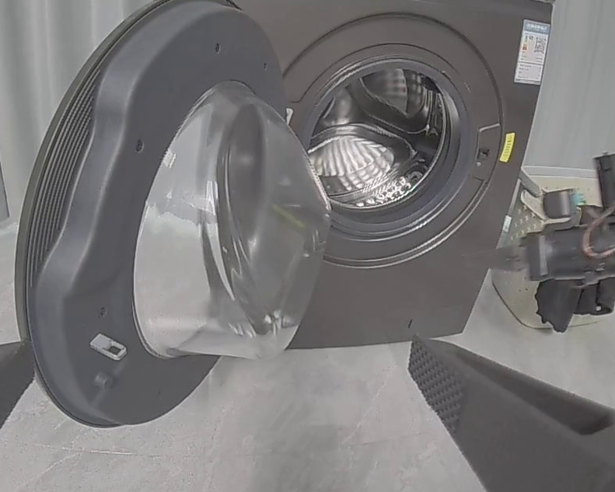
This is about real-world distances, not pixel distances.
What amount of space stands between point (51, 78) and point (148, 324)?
0.927 metres

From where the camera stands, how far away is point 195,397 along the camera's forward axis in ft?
2.504

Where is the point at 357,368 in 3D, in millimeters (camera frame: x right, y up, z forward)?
(110, -262, 896)

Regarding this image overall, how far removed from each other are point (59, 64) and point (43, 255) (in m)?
0.944

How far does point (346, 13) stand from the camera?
1.757ft

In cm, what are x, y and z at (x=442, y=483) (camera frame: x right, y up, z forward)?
(24.4, -41.6, 68.5)

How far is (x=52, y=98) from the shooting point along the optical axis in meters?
0.907

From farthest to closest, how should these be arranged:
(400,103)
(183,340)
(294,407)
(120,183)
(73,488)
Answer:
(400,103)
(294,407)
(73,488)
(183,340)
(120,183)

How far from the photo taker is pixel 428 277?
0.853 metres

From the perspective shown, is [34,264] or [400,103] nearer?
[34,264]

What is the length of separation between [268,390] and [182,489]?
257mm

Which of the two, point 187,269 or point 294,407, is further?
point 294,407

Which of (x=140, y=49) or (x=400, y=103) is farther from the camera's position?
(x=400, y=103)

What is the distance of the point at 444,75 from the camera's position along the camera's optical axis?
63.1 cm

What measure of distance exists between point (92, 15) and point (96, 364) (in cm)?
100.2

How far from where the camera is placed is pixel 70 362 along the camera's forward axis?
251 millimetres

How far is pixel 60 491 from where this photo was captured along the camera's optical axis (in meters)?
0.541

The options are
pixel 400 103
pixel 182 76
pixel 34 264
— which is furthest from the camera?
pixel 400 103

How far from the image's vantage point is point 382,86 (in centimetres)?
89.1

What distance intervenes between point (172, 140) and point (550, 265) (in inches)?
15.89

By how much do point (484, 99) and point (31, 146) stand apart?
117.5 centimetres

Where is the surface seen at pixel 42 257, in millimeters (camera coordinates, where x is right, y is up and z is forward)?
(-162, -14, 221)

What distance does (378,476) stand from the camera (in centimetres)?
69.1
